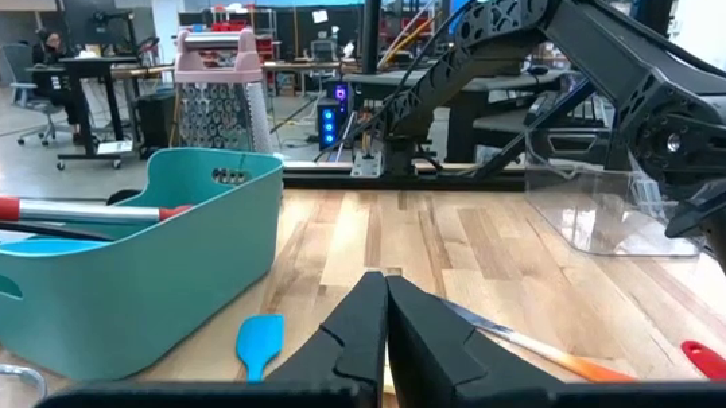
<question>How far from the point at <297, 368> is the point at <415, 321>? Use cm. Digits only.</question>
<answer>2.6</answer>
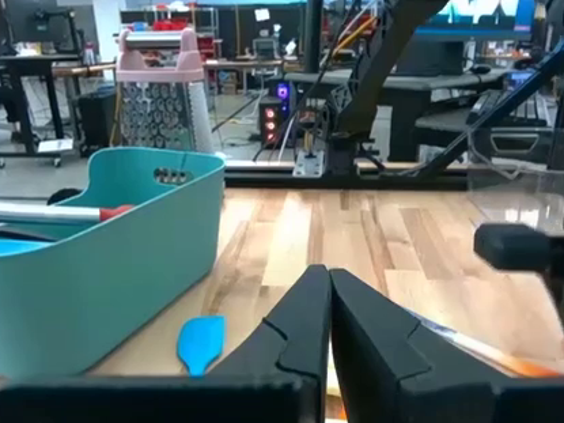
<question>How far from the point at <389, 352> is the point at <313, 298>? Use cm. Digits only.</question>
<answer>2.3</answer>
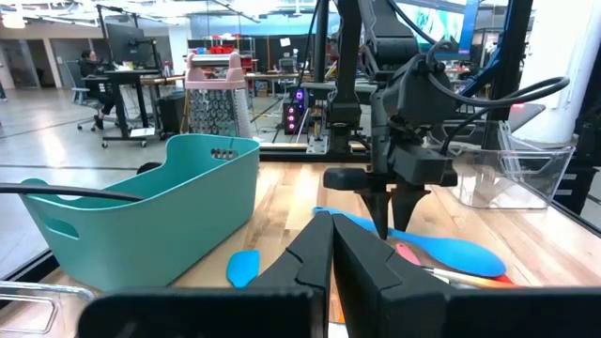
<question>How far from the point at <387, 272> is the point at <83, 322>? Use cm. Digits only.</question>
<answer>5.3</answer>
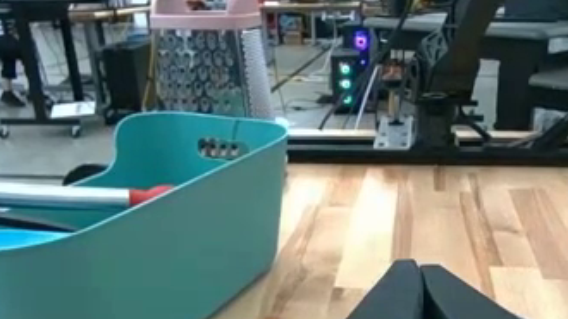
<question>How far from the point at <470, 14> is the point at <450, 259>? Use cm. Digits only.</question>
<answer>29.3</answer>
